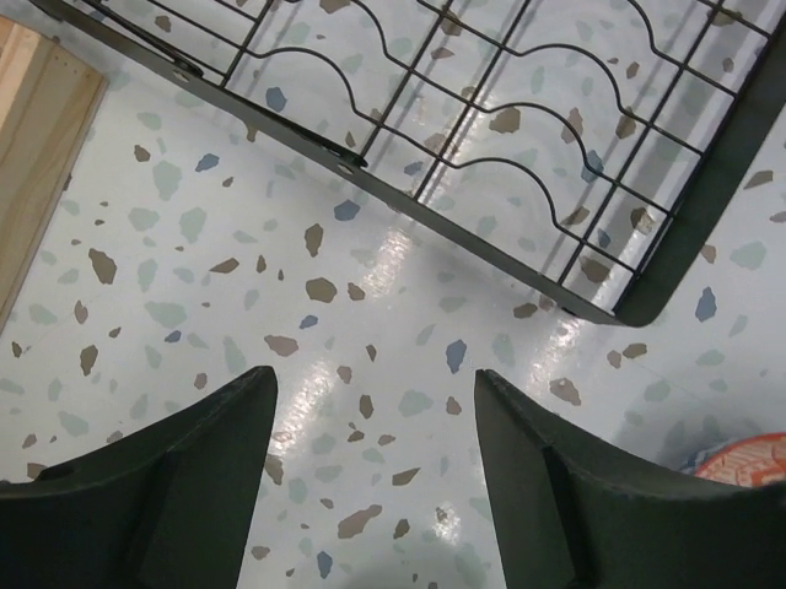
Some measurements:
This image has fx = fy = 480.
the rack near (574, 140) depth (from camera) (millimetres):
278
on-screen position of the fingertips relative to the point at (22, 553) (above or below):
above
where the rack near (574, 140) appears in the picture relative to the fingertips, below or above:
above
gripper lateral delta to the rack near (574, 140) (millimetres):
111 to the right
